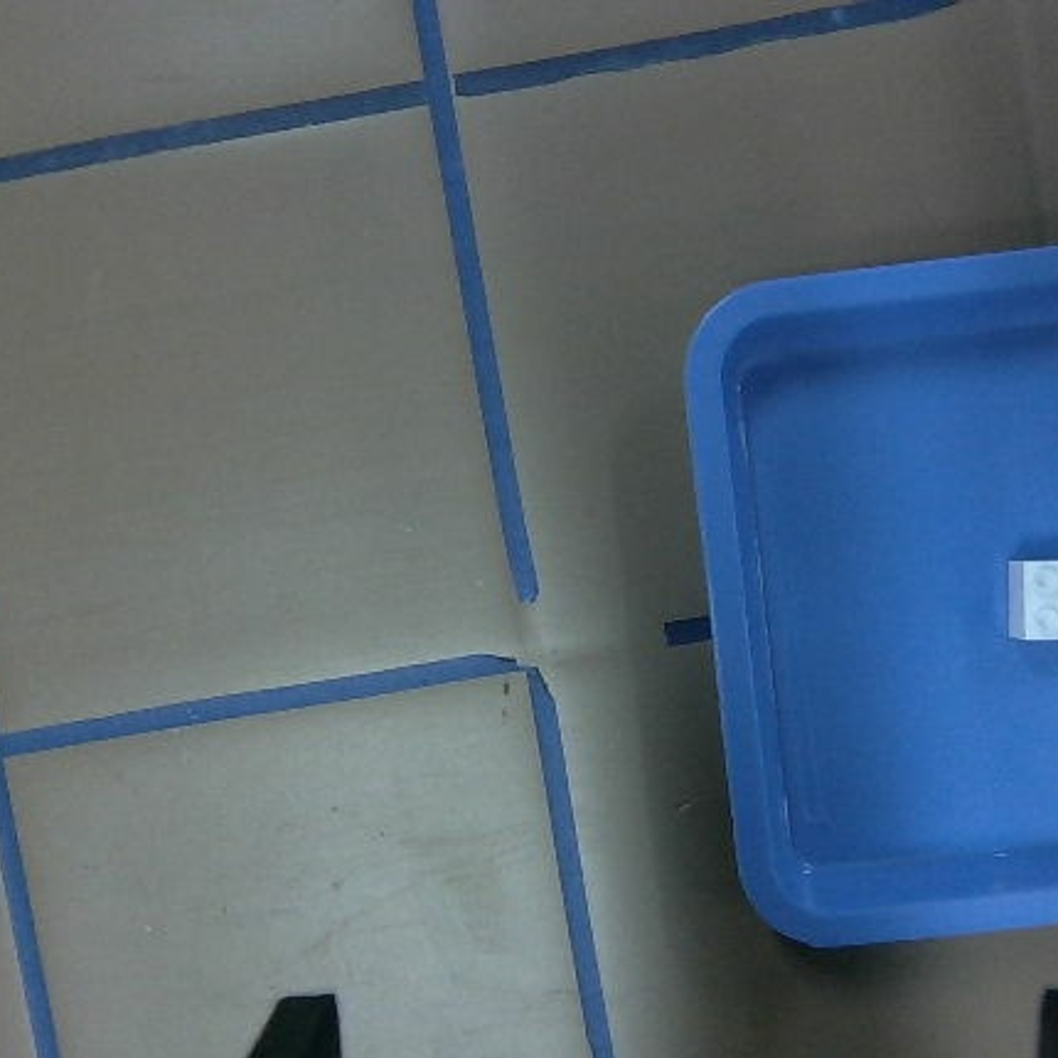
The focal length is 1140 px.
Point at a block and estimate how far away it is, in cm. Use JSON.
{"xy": [1056, 596], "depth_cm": 45.8}
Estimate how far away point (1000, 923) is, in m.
0.459
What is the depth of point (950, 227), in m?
0.472
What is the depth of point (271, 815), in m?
0.491
